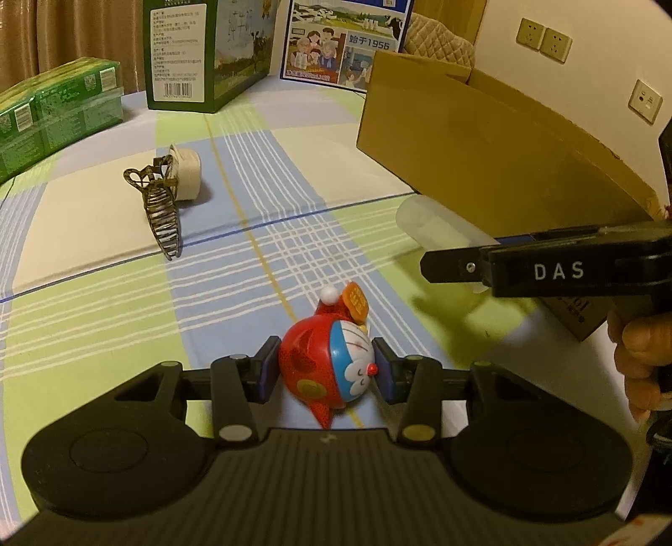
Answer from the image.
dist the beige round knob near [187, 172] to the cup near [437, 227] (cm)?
19.3
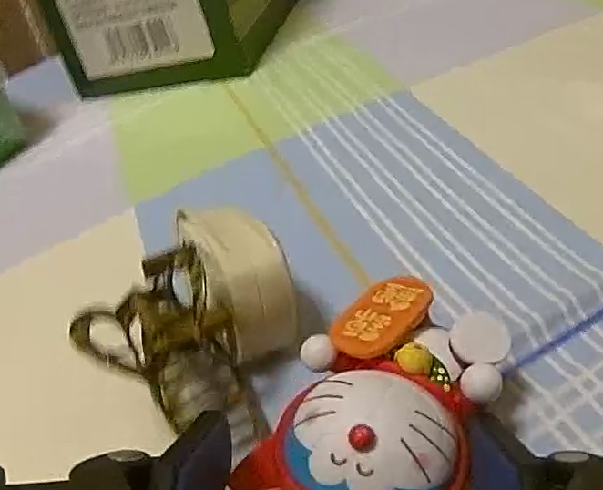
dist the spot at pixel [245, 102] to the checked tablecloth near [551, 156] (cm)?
17.3
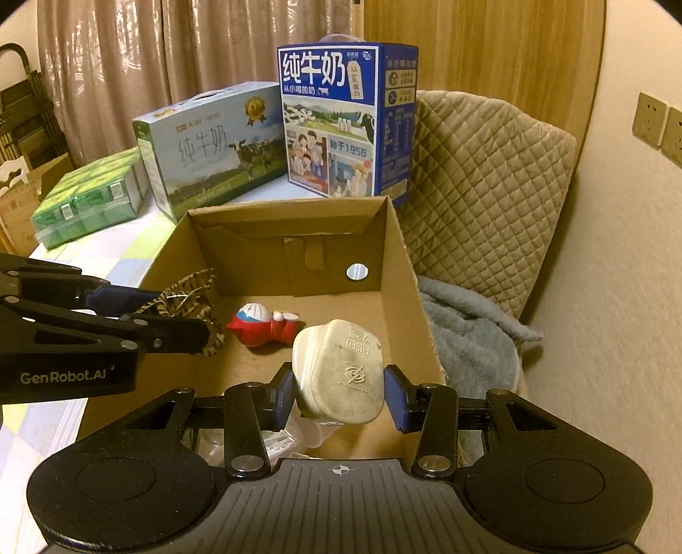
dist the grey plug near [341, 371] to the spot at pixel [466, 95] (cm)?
55.5
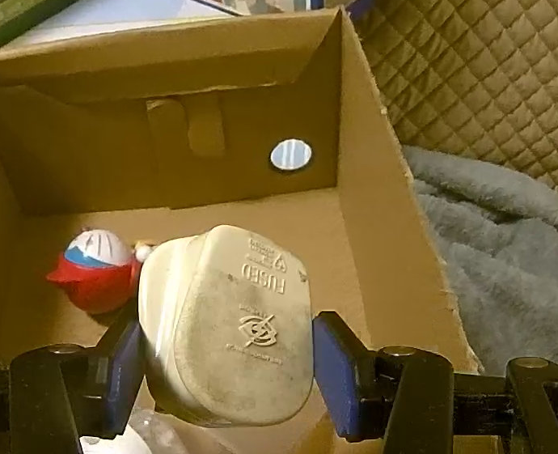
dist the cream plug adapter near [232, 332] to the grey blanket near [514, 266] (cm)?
55.5
